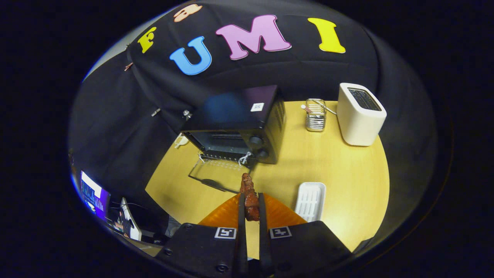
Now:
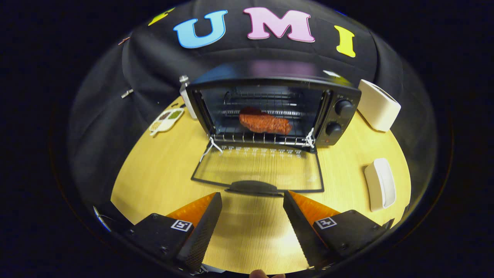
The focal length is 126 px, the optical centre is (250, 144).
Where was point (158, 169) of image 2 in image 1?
[178, 170]
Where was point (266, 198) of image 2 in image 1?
[220, 191]
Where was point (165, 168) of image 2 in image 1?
[181, 169]
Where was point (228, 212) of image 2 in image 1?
[203, 196]
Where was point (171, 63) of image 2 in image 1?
[182, 88]
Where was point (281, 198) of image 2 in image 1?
[227, 193]
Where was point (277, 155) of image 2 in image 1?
[234, 167]
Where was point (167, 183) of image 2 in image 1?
[181, 178]
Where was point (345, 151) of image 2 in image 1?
[290, 168]
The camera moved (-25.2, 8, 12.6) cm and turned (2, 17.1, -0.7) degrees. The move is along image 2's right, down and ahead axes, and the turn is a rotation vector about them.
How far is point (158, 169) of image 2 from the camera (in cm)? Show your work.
In image 1: (178, 170)
Lens distortion: too large to triangulate
Depth ≈ 31.0 cm
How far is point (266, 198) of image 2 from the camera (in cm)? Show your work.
In image 1: (220, 191)
Lens distortion: too large to triangulate
Depth ≈ 22.5 cm
